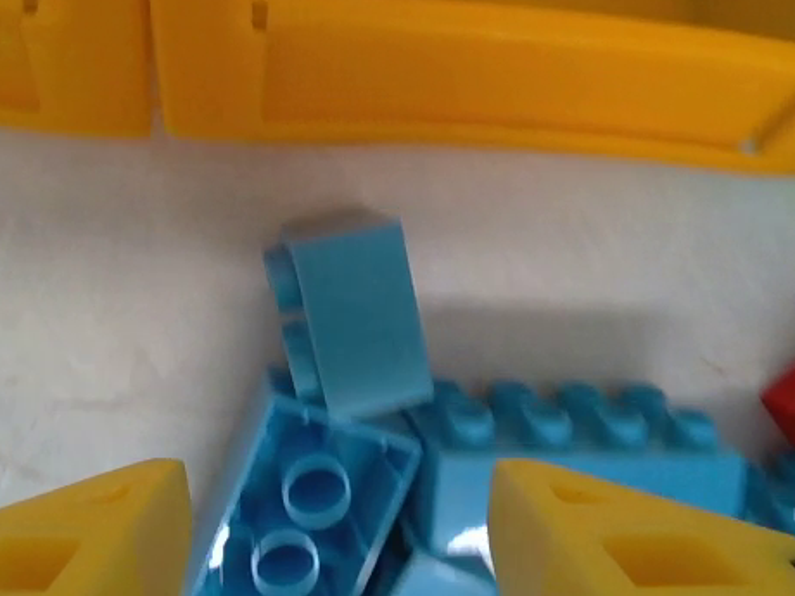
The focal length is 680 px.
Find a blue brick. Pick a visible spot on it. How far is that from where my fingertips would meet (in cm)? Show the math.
Where the fingertips would meet: at (339, 495), depth ≈ 9.3 cm
Blue brick: at (341, 284), depth ≈ 11.6 cm
Forward = object depth - fingertip depth = 11.6 - 9.3 = 2.3 cm
Right of the fingertips ≈ 0.0 cm
Down from the fingertips ≈ -2.8 cm
Total distance = sqrt(forward^2 + right^2 + down^2) = sqrt(2.3^2 + 0.0^2 + (-2.8)^2) = 3.6 cm
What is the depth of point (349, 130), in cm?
11.0
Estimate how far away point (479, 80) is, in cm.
10.5
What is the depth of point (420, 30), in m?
0.10
